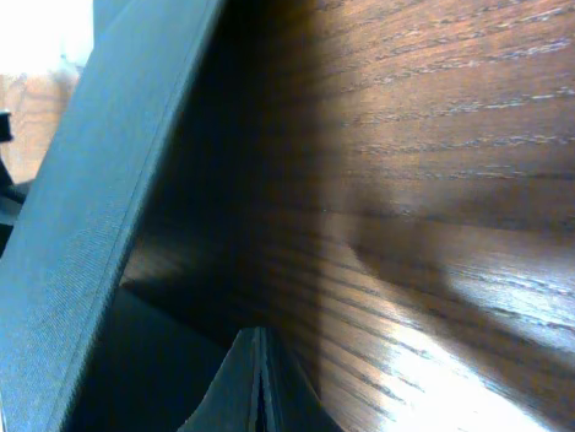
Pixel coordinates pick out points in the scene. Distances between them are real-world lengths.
* **est. distance point (315,383) to point (386,370):** 3.1 cm.
* **far object point (182,141) vs point (541,409):** Point (182,141).
* **point (491,220) depth:** 8.4 cm.
* **point (315,383) depth from viewpoint:** 13.0 cm.
* **closest to lens, point (169,296) or point (362,173):** Point (362,173).
* **point (386,370) depth:** 10.8 cm.
